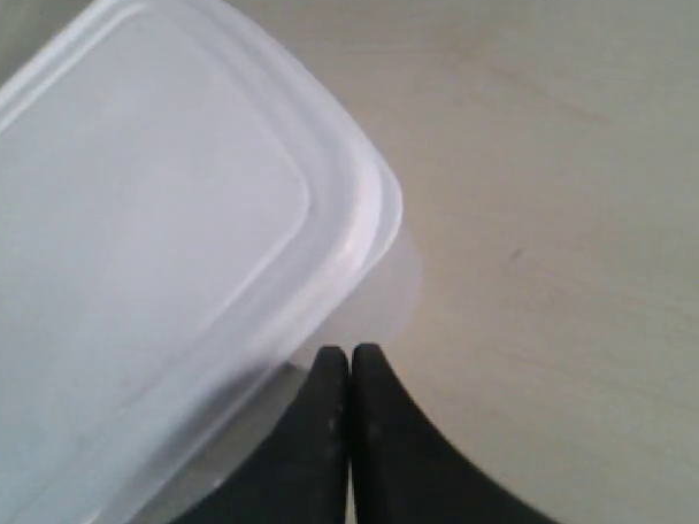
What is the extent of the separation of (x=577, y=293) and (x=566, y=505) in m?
0.055

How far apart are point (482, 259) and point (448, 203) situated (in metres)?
0.023

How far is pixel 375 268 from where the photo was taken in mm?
190

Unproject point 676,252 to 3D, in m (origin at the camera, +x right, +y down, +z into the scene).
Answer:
(0.089, -0.003, 0.156)

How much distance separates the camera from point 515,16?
0.208m

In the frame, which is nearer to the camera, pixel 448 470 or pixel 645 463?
pixel 448 470

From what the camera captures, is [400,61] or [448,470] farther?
[400,61]

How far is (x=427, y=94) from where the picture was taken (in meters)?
0.210

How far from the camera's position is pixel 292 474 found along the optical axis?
0.073m

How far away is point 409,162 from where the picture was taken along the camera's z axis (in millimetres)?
201

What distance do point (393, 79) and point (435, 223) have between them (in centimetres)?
6.7

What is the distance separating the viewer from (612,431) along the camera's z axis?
0.482 feet

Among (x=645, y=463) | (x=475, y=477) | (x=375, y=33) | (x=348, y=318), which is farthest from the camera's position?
(x=375, y=33)

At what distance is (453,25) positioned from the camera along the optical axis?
0.218m

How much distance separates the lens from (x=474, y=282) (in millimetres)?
175

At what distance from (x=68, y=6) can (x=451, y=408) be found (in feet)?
0.999

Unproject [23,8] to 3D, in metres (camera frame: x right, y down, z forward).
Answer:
(-0.194, -0.151, 0.334)

